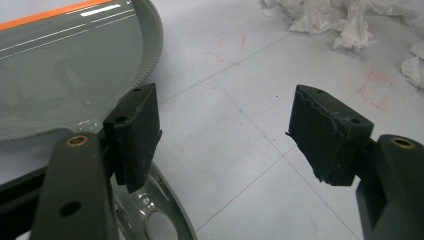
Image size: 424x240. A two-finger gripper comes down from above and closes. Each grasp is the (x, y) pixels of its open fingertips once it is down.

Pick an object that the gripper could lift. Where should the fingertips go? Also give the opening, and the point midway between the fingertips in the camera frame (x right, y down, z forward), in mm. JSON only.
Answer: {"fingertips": [[330, 26], [372, 52]], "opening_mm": 54, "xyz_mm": [158, -92, 245]}

